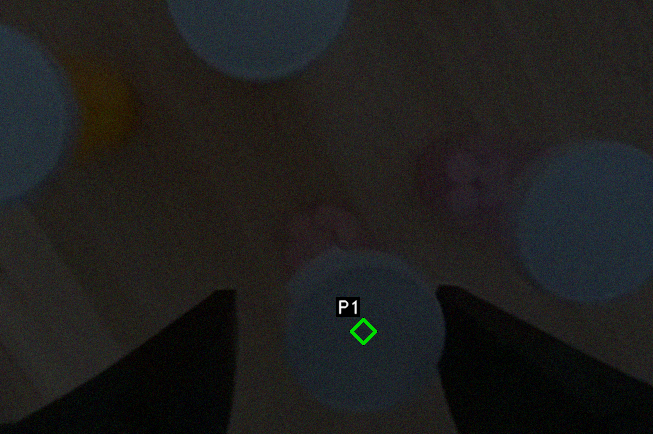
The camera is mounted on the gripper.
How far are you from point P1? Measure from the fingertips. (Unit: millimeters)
My estimate: 21 mm.

